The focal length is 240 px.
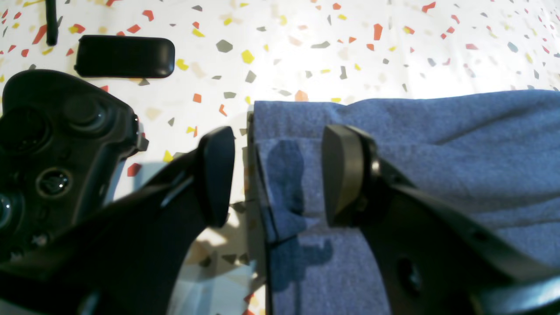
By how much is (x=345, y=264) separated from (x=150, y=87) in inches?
7.92

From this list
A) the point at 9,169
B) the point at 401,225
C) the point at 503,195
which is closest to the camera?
the point at 401,225

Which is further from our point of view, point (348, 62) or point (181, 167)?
point (348, 62)

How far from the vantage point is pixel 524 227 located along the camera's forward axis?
18.2 centimetres

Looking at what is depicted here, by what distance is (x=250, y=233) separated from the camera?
0.171 m

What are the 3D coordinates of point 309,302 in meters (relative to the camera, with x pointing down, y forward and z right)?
(0.094, 0.157, 0.017)

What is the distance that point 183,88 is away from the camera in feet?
0.635

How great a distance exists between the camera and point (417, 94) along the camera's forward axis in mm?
218

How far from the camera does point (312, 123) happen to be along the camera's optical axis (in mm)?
174

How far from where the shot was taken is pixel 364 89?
0.213 m

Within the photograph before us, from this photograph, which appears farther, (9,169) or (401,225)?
(9,169)

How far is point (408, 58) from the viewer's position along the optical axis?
22.7 cm

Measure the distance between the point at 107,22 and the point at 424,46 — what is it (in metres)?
0.292

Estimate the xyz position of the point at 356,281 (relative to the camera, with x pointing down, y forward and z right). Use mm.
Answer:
(83, 162, 49)

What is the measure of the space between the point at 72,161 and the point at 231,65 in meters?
0.132

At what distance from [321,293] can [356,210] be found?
0.330 ft

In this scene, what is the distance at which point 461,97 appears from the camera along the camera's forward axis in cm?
20.8

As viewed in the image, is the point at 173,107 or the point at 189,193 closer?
the point at 189,193

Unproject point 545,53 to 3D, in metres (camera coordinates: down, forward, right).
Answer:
(-0.115, 0.249, 0.281)

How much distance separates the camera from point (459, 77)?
228 mm

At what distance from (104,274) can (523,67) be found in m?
0.364

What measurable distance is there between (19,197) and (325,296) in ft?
0.610

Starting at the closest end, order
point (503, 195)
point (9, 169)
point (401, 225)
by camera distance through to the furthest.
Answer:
point (401, 225)
point (9, 169)
point (503, 195)
